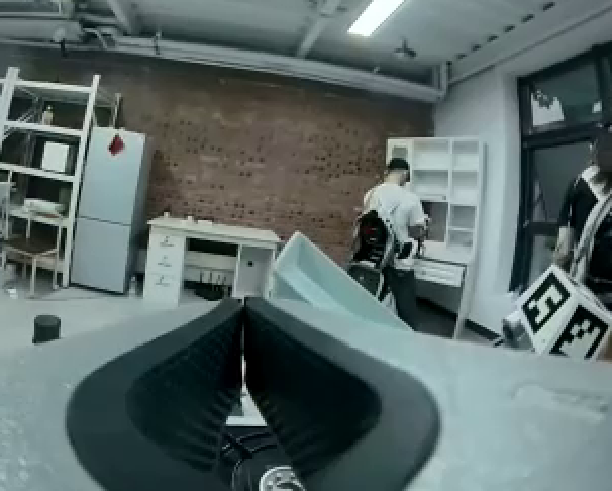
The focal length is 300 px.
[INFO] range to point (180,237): 8.9 feet
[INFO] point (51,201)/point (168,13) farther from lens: Point (51,201)
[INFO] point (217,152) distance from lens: 10.4 feet
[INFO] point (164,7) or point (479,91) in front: Point (164,7)
